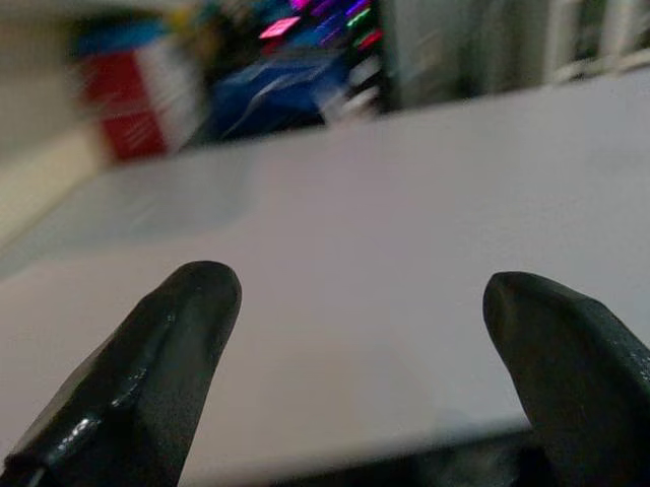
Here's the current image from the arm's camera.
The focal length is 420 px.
Q1. Tell me the distance from the camera to the point at (615,417).
A1. 6cm

Q2. I want to know how far the point at (174,132) is from the camera.
A2. 87cm

Q3. what is distance between the point at (174,132) and the point at (167,316)
A3. 90cm

